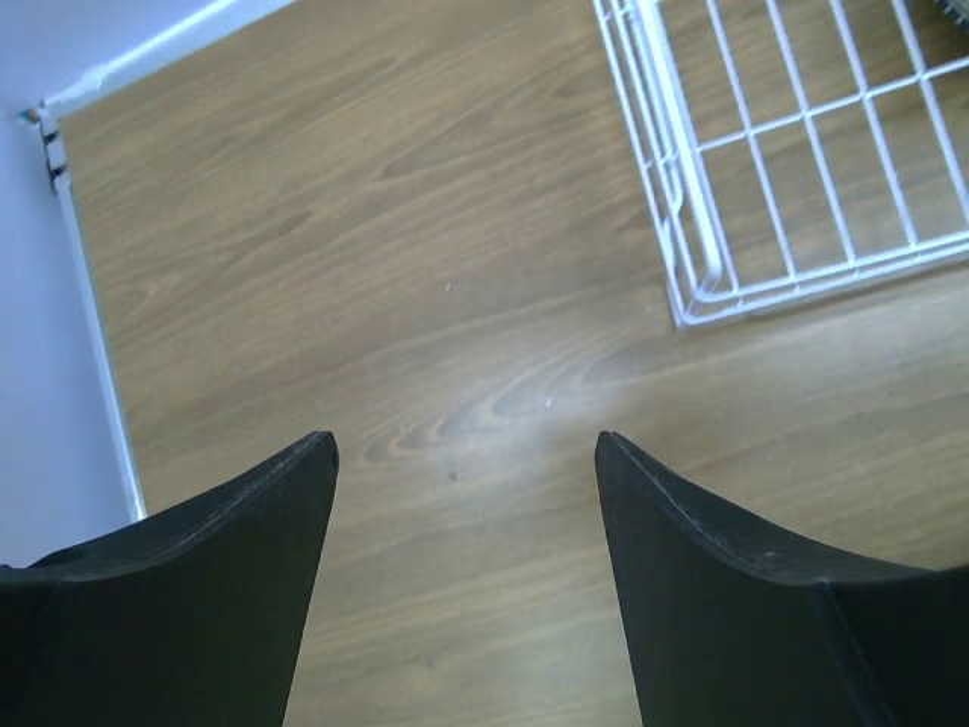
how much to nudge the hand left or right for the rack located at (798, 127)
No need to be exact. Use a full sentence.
The horizontal offset in the image from the tool tip to the rack located at (798, 127) is 18 cm right.
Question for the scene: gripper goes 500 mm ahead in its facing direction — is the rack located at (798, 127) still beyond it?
No
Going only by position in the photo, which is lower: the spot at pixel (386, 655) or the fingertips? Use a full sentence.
The spot at pixel (386, 655) is lower in the photo.
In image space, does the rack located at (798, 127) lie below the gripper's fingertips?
No.
